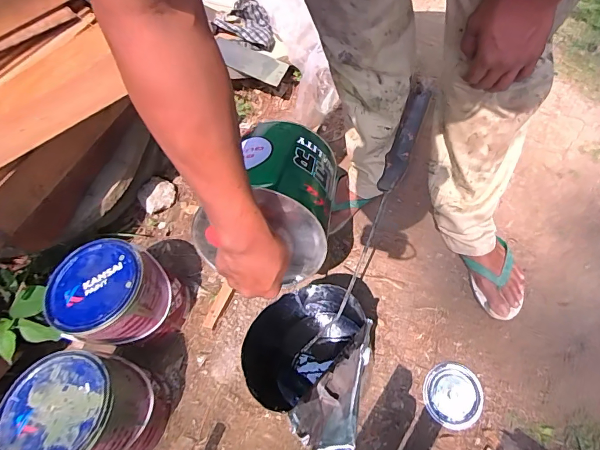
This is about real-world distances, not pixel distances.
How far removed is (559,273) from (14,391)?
97.2cm

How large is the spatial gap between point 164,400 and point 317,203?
51.5cm

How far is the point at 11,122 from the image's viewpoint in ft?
2.241

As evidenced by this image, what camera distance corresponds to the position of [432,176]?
74.0 centimetres

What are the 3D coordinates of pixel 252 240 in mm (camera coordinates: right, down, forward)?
(-47, 14, 442)

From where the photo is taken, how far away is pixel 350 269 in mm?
869

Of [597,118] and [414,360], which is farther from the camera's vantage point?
[597,118]

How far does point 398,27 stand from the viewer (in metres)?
0.559

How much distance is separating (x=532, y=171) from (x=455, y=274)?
0.333 metres

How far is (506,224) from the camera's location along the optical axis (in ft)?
2.741

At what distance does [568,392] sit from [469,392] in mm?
178

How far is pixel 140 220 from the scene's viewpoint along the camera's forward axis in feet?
3.346

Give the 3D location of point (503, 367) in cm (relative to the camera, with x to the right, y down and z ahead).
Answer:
(38.6, 26.6, 72.0)

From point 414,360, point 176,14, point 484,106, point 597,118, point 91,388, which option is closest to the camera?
point 176,14

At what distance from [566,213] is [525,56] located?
1.714 ft

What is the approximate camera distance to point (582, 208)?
811 mm

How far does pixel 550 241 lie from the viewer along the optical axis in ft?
2.612

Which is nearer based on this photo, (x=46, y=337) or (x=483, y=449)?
(x=483, y=449)

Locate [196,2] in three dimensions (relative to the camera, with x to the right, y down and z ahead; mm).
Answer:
(-82, -184, 321)

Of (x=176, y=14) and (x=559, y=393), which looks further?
(x=559, y=393)

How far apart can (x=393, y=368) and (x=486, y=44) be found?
1.943ft

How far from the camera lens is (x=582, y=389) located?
676mm

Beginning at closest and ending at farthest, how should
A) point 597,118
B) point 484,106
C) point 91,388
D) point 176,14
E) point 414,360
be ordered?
point 176,14, point 484,106, point 91,388, point 414,360, point 597,118
